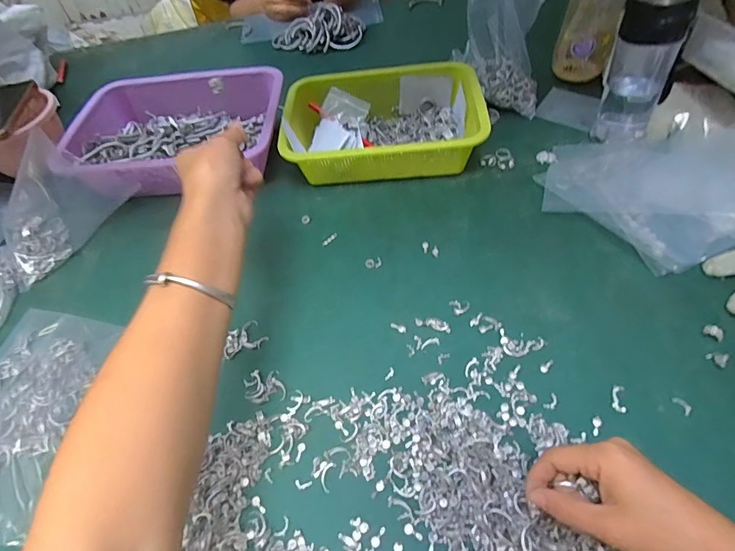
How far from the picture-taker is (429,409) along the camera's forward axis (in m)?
0.40

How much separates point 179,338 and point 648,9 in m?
0.57

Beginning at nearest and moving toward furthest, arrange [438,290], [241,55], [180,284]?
[180,284] → [438,290] → [241,55]

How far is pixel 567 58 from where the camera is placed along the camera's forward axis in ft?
2.22

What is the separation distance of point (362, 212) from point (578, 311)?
10.99 inches

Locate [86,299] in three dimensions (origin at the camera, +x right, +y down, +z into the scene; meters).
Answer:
(-0.342, 0.029, 0.517)

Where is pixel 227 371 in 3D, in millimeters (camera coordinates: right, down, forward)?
(-146, 100, 445)

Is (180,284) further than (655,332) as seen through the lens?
No

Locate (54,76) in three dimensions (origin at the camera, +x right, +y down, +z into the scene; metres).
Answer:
(-0.609, -0.386, 0.827)

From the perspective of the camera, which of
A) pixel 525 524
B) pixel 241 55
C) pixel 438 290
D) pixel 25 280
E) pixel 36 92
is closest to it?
pixel 525 524

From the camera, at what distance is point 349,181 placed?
0.59 metres

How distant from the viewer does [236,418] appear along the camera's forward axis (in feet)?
1.35

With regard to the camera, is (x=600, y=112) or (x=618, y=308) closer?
(x=618, y=308)

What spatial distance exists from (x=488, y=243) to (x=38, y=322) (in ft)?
1.78

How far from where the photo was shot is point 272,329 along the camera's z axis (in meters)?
0.47

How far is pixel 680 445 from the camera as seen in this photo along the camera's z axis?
1.212 ft

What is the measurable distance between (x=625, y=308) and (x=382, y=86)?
17.54 inches

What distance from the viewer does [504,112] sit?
0.67 meters

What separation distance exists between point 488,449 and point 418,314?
0.15 m

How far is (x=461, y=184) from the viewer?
0.59m

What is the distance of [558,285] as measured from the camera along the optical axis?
1.560ft

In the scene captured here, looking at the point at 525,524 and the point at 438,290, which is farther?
the point at 438,290

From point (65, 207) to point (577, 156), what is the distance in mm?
691
